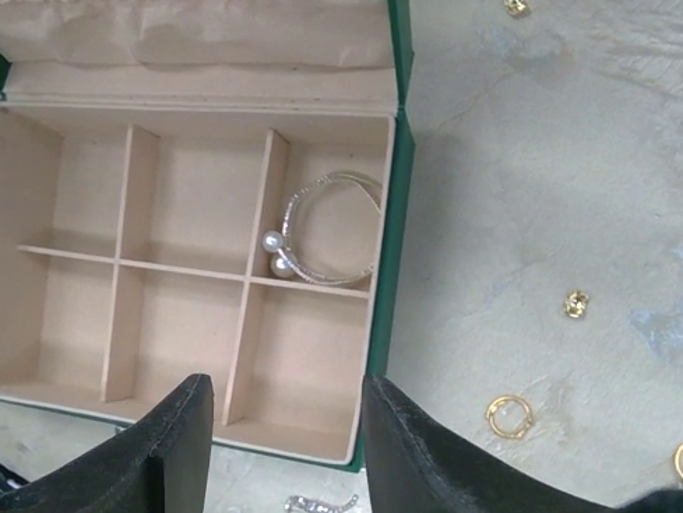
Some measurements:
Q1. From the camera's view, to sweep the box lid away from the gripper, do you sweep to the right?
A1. No

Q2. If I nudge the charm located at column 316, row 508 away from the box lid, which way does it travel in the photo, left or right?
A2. Right

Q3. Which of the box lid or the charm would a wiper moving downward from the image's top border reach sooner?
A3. The box lid

